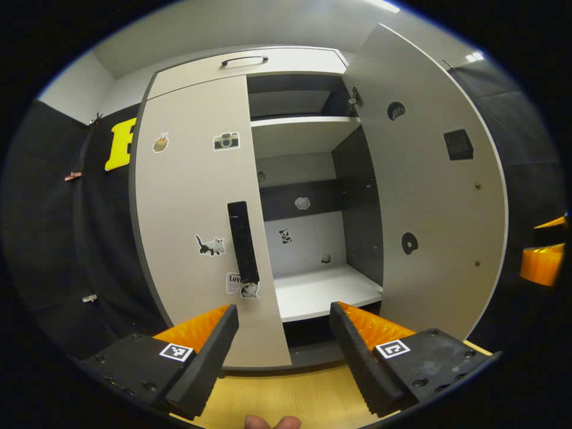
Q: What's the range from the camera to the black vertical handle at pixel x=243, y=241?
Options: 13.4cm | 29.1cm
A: 29.1cm
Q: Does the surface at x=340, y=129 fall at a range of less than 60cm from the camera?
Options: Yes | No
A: Yes
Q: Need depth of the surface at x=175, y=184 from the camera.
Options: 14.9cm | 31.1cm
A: 31.1cm
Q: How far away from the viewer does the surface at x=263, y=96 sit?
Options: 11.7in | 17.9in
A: 17.9in
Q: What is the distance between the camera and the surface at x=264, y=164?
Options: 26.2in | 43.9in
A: 26.2in
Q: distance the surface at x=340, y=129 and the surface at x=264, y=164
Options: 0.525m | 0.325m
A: 0.325m
